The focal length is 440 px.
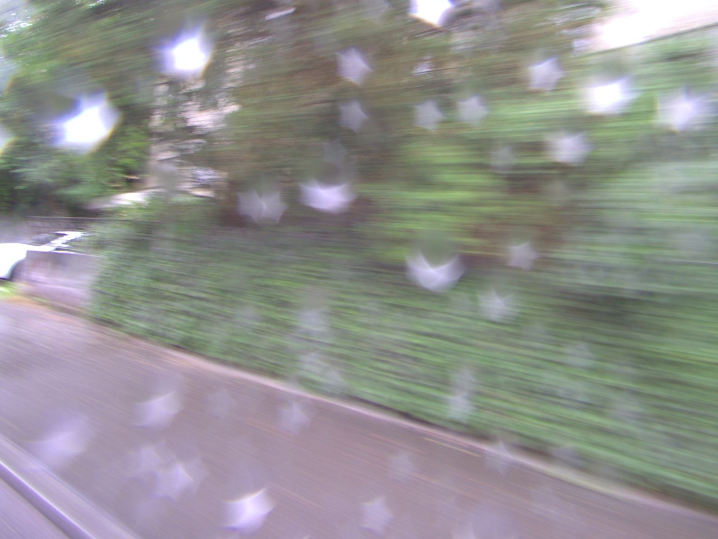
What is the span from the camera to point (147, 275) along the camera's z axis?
6615mm

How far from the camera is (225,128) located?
3.42 m

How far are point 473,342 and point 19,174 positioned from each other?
56.0ft

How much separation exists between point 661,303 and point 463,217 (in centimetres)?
175

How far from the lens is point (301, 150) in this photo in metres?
4.36

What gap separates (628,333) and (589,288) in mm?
462

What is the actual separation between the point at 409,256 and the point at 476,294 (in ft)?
2.42

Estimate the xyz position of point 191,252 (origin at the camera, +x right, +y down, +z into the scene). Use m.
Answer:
(-2.40, -0.23, 6.54)

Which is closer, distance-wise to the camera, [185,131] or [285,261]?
[285,261]

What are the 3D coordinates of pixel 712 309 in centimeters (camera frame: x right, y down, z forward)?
(266, 29, 316)

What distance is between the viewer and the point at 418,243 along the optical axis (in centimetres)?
427

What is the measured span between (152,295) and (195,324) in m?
1.05

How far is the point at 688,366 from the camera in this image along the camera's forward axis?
3019 millimetres

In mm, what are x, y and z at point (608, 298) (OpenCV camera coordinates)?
(2103, 234, 3595)

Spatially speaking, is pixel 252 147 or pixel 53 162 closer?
pixel 252 147

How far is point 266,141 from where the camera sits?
162 inches

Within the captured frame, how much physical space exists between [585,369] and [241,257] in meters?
4.34

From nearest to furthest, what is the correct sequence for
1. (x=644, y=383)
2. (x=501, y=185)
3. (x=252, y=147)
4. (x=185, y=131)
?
(x=644, y=383) < (x=252, y=147) < (x=501, y=185) < (x=185, y=131)

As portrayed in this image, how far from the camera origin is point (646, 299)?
3082 mm

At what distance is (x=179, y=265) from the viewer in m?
6.43

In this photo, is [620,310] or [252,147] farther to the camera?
[252,147]

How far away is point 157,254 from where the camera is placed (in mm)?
7011

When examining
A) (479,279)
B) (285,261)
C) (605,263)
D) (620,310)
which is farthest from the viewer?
(285,261)
